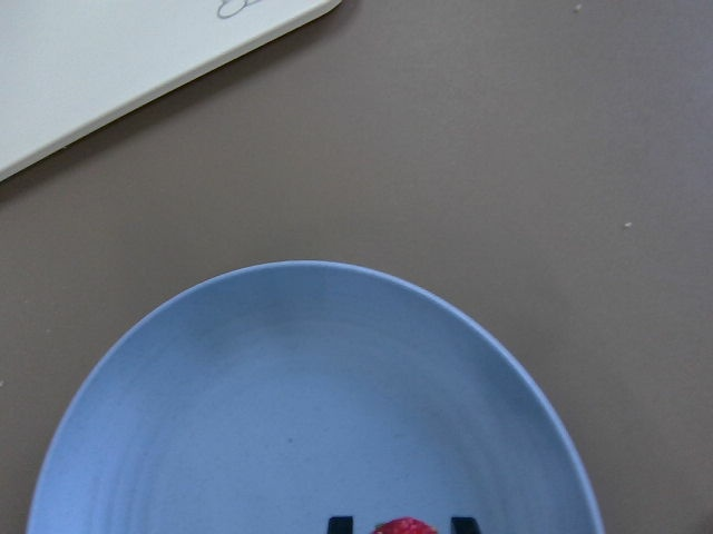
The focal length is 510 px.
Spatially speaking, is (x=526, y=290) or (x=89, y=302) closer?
(x=526, y=290)

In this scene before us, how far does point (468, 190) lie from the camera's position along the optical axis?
24.1 cm

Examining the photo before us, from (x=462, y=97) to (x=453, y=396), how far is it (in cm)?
14.5

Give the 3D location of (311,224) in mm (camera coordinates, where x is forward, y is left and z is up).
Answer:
(254, 23, 20)

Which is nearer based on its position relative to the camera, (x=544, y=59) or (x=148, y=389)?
(x=148, y=389)

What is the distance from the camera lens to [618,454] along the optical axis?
0.653 feet

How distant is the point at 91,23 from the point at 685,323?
1.187ft

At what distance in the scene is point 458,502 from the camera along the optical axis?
0.664 feet

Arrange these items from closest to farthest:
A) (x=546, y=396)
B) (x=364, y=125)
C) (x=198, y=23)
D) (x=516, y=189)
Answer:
(x=546, y=396) < (x=516, y=189) < (x=364, y=125) < (x=198, y=23)

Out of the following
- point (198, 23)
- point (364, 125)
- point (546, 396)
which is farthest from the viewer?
point (198, 23)

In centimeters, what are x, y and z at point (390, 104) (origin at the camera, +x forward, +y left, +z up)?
(26.2, -1.7, 8.2)

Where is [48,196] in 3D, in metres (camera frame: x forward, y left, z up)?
(0.294, 0.177, 0.039)

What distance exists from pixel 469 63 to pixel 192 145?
15.3cm

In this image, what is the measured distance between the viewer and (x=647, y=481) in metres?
0.20

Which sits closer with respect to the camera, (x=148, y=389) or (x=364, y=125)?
(x=148, y=389)

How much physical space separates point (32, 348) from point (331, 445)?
0.17 meters

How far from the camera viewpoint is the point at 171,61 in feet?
0.96

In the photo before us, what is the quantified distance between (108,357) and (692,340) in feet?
0.79

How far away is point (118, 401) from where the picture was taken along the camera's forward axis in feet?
0.73

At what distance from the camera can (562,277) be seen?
222 millimetres

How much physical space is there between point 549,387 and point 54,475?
20.9 cm

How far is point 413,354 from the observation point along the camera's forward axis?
216 mm

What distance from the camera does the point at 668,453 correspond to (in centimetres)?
19.6
